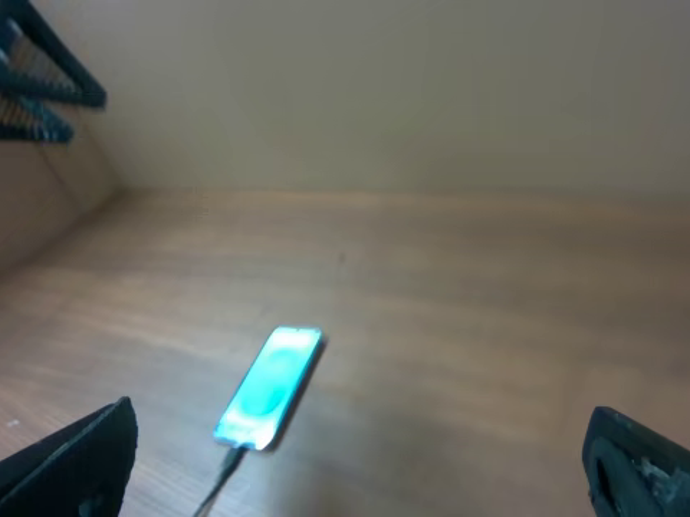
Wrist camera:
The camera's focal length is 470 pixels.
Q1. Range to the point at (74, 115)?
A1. 962 mm.

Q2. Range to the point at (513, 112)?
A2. 603 mm.

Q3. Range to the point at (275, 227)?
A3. 772 mm.

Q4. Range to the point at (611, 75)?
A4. 527 mm.

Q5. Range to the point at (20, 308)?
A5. 773 mm.

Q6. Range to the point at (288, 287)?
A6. 639 mm.

